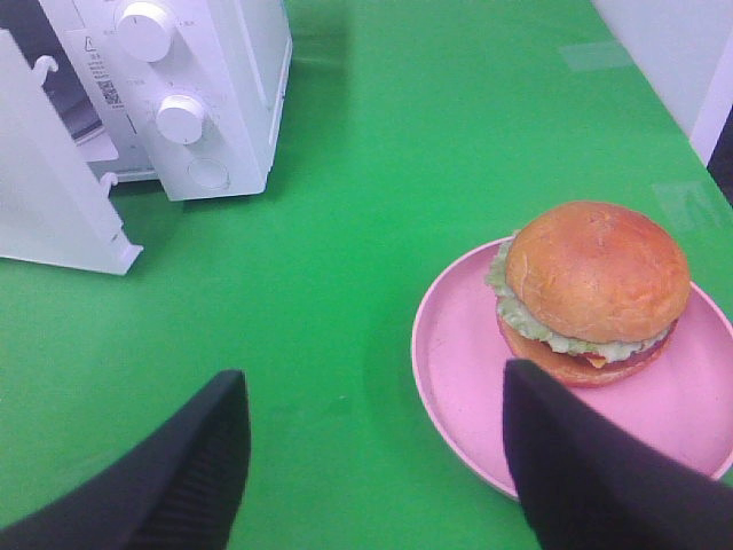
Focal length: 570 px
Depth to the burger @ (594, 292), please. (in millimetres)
332mm

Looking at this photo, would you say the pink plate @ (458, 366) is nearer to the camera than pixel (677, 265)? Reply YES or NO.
NO

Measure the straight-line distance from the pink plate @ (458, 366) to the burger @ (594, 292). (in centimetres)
11.3cm

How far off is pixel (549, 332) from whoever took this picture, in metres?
0.352m

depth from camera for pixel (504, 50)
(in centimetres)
68.6cm

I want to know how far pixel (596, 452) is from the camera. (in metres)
0.089m

